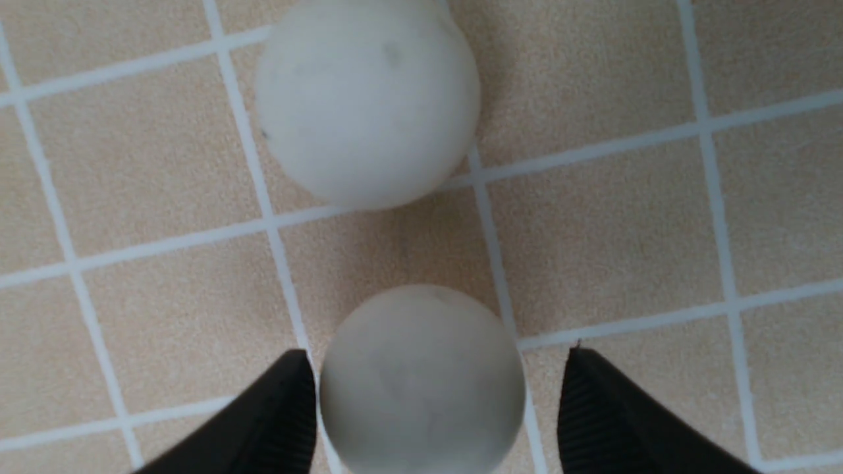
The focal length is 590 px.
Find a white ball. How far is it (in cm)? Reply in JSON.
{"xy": [423, 387], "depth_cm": 9.8}
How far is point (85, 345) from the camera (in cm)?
14.0
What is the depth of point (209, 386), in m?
0.14
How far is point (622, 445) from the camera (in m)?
0.08
